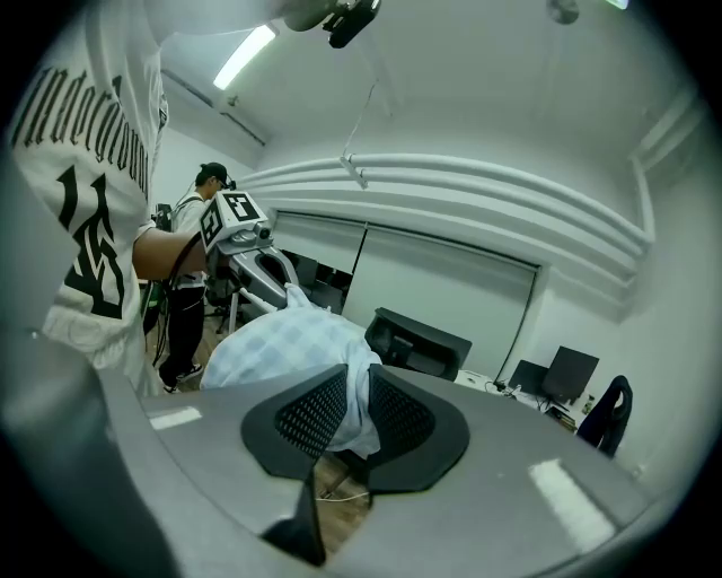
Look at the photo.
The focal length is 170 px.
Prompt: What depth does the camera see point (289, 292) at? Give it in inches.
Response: Approximately 8 in.

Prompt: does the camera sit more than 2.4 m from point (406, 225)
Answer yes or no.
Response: No.

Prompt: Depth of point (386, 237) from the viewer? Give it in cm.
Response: Approximately 176 cm.

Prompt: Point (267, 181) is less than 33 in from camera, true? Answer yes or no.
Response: No.

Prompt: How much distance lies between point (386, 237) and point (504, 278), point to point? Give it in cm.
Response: Approximately 121 cm.

